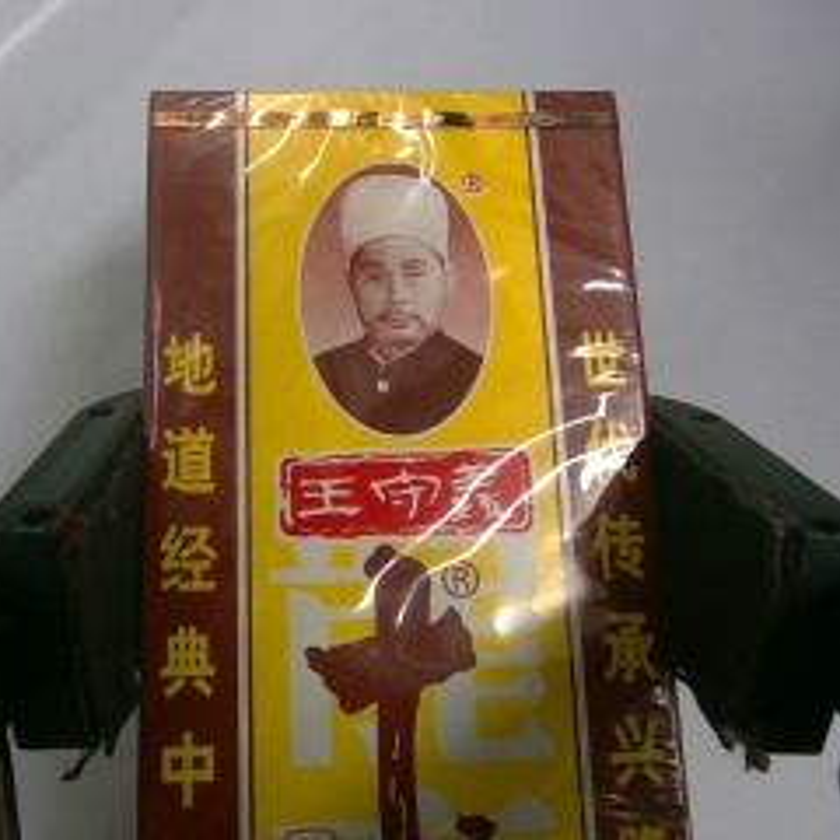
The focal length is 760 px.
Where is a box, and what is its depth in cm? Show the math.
Location: (407, 680)
Edge pixels: (148, 465), (649, 465)
Size in pixels = 649 - 148 = 501 px
True size ≈ 5.2 cm
Distance = focal length * true size / size in pixels = 760 * 5.2 / 501 = 7.9 cm
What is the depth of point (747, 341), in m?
0.138
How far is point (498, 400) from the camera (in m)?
0.079
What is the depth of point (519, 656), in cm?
7.4
